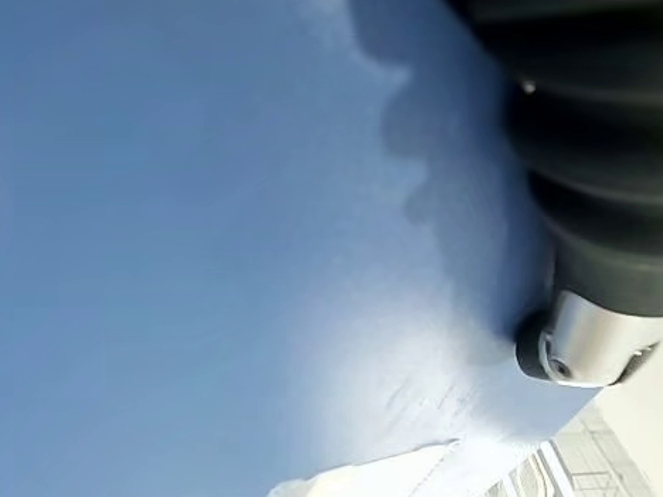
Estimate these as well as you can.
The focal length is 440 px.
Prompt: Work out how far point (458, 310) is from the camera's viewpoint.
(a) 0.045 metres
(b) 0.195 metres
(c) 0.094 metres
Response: c

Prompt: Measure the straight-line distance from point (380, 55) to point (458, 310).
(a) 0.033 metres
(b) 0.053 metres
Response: b

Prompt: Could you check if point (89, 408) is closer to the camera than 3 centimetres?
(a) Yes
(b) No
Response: b

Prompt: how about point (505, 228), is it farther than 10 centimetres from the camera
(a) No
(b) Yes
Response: a

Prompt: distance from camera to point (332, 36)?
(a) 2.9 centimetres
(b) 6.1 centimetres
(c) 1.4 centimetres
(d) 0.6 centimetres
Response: b

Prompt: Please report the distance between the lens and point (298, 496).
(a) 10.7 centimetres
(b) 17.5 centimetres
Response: a

